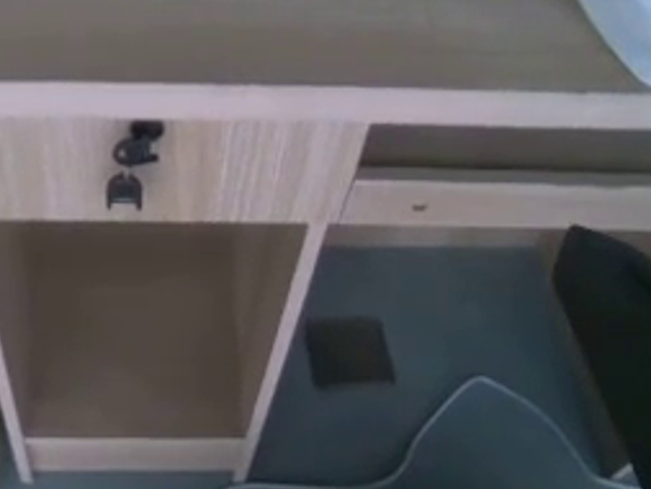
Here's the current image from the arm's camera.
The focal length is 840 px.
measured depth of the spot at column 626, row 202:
68 centimeters.
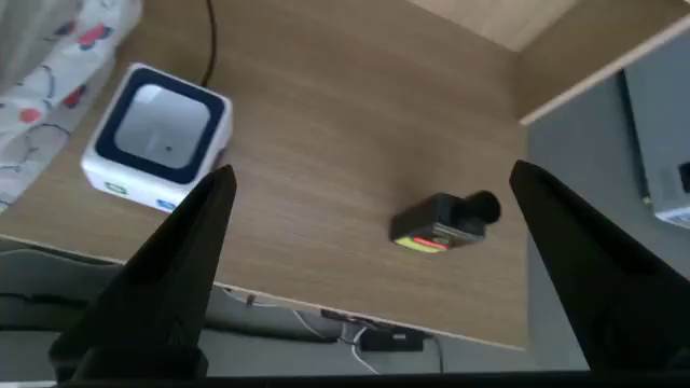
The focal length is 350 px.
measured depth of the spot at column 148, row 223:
33 centimeters.
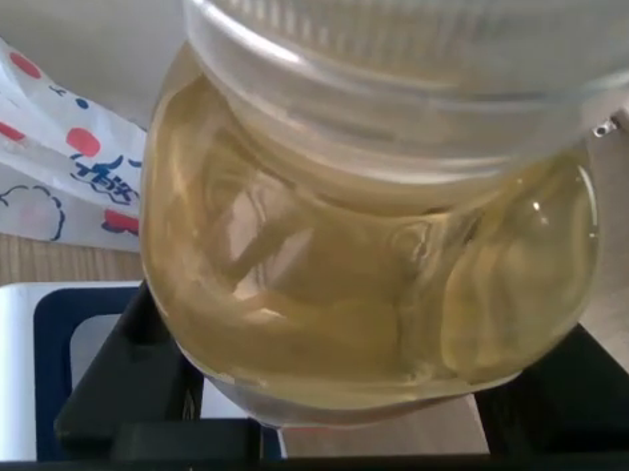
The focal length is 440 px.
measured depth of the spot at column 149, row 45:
30 centimeters.
